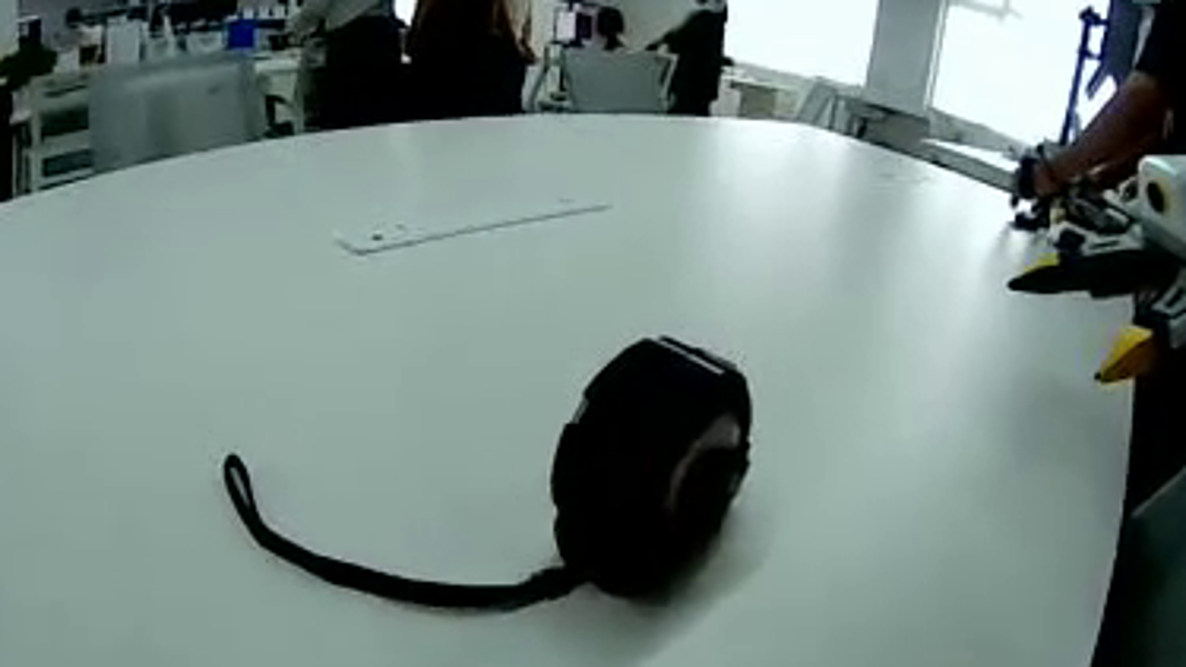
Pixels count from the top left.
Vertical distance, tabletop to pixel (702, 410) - 7 centimeters
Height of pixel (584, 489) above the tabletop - 4 centimeters
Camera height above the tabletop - 19 centimeters
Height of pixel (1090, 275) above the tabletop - 11 centimeters
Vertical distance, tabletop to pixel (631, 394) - 7 centimeters
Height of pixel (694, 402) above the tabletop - 8 centimeters
